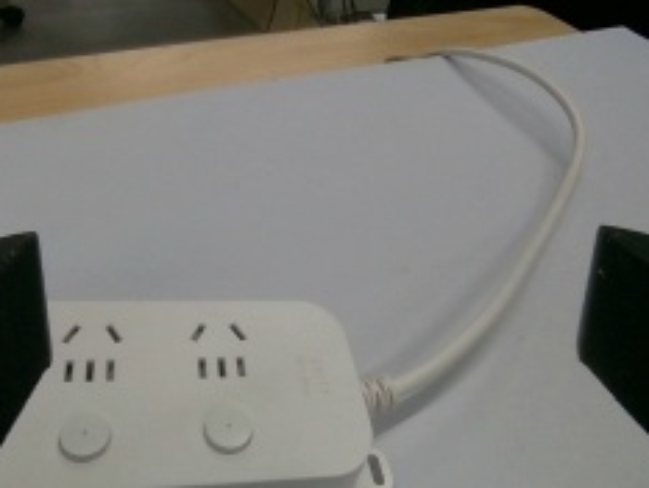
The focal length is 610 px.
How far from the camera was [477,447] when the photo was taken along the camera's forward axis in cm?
23.6

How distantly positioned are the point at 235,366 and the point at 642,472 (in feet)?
0.54

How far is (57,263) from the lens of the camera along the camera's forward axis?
25.0 cm

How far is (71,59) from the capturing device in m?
0.40

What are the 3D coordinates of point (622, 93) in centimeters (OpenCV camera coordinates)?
(23.1, -11.8, 49.9)

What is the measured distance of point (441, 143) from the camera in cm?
38.7

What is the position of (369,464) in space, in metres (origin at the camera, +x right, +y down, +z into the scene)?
(0.014, 0.075, 0.212)

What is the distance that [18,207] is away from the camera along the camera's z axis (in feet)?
0.88

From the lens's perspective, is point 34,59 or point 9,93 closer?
point 9,93

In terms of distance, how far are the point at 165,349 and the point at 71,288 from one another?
0.07 m

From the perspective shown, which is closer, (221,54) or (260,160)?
(260,160)

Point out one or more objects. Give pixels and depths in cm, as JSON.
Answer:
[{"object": "power strip", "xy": [149, 416], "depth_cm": 17.8}]

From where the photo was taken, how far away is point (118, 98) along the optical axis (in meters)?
0.38

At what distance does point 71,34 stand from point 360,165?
1536 millimetres

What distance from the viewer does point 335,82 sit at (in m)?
0.42

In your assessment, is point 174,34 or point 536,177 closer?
point 536,177

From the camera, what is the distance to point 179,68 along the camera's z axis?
0.43m

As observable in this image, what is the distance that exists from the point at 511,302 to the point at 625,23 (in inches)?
38.90
